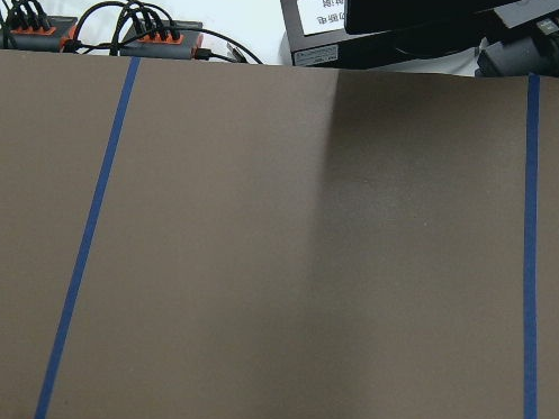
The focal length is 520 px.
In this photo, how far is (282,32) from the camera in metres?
0.665

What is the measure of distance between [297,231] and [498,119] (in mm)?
218

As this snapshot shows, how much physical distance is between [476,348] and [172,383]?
25.7 cm

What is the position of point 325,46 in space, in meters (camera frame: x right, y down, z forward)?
(0.051, -0.182, 0.573)

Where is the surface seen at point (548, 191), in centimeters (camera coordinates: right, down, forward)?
(24.1, -1.6, 46.0)

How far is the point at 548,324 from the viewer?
1.403 feet

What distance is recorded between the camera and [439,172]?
47.6 cm

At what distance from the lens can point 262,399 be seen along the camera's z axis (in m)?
0.436

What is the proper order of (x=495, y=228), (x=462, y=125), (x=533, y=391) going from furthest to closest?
(x=462, y=125), (x=495, y=228), (x=533, y=391)

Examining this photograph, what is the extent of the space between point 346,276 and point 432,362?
0.324 feet

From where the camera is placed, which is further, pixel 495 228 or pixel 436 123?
pixel 436 123

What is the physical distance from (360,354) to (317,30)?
34.9 cm

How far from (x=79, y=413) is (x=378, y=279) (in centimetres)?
28.2

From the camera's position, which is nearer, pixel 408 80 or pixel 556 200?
pixel 556 200

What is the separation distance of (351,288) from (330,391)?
0.287ft

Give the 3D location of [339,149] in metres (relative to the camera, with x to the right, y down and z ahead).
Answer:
(0.057, -0.057, 0.494)

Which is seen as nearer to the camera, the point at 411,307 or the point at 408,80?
the point at 411,307

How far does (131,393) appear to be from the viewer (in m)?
0.450

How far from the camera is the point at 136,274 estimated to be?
48.0 cm

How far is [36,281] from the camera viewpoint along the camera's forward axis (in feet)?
1.606

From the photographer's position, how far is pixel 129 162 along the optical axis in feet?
1.690

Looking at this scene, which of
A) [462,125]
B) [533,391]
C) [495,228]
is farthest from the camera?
[462,125]

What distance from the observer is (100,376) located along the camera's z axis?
45.7 cm
